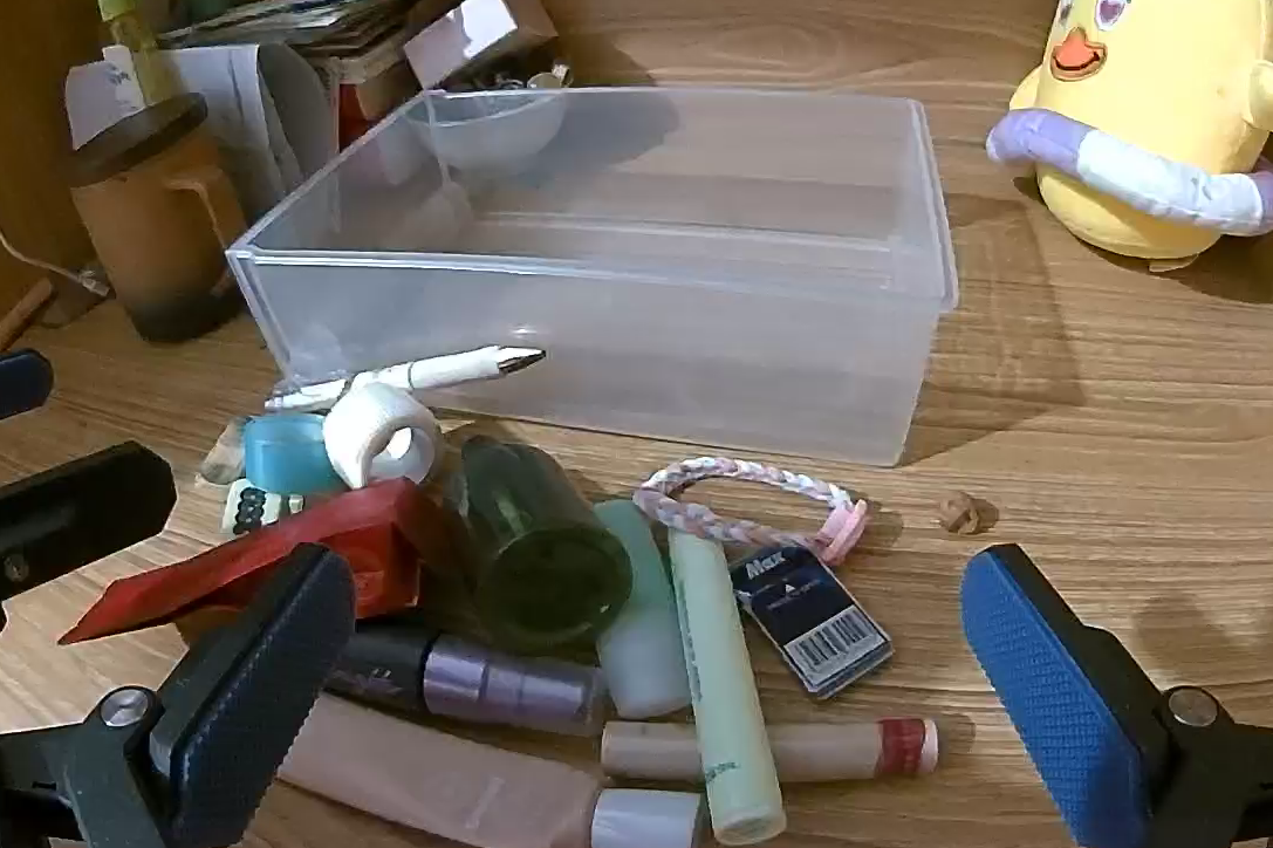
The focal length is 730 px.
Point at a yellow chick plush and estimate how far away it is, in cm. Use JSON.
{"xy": [1158, 88], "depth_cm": 24.1}
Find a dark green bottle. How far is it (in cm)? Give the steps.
Location: (547, 563)
Opposite edges: (473, 553), (600, 522)
Span in the image = √((600 - 473)² + (553 - 522)²) = 131 px
True span ≈ 3.3 cm
Distance = focal length · true span / span in the image = 730 · 3.3 / 131 = 18.4 cm
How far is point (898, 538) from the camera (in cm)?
21.4
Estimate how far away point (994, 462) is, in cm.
23.3
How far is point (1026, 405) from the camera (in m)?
0.25
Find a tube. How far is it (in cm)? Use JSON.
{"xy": [736, 753], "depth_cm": 13.8}
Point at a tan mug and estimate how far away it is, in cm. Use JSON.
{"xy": [156, 204], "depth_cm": 29.0}
